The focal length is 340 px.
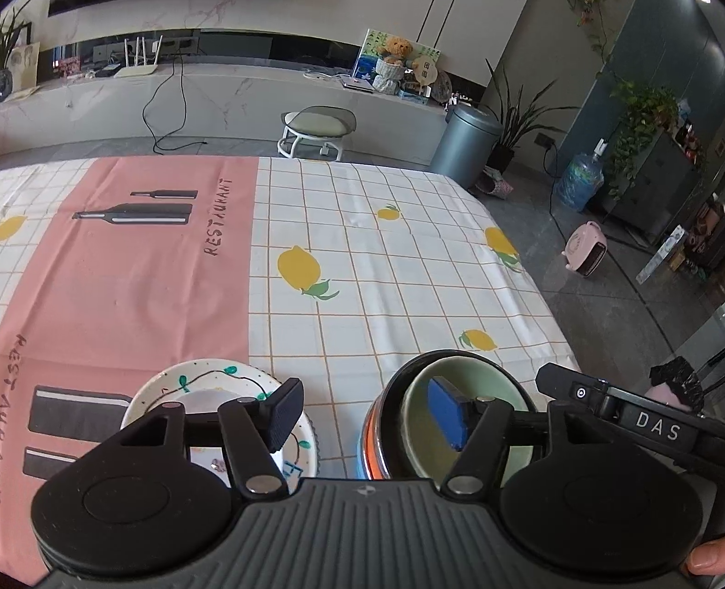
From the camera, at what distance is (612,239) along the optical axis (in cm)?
198.5

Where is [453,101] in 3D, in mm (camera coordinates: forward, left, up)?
(1460, -447, 956)

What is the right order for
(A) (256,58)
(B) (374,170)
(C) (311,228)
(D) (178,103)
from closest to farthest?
(C) (311,228), (B) (374,170), (D) (178,103), (A) (256,58)

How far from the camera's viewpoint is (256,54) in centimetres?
126.6

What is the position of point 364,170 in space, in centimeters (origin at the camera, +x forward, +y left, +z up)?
(56.0, -0.3, 21.2)

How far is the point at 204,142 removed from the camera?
124.7 cm

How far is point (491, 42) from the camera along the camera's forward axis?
1337 mm

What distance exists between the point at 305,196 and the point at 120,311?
28.5 cm

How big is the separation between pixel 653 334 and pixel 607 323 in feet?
1.59

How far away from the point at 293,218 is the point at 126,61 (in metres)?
1.49

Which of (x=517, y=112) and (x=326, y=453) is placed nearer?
(x=326, y=453)

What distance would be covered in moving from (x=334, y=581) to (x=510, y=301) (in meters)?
0.44

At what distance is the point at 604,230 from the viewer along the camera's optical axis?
201.2 centimetres

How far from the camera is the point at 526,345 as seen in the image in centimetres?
38.3

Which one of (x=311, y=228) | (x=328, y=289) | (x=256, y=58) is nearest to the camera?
(x=328, y=289)

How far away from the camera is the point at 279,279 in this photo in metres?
0.34

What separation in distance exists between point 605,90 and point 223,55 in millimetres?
2276

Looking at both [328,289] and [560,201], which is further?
[560,201]

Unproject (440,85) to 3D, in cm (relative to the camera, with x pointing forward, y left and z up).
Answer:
(146.7, -39.1, 105.4)

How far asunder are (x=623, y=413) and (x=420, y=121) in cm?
157.8

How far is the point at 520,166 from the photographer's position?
1.99m

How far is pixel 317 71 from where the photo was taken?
1382 mm

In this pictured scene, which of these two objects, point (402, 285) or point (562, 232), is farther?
point (562, 232)
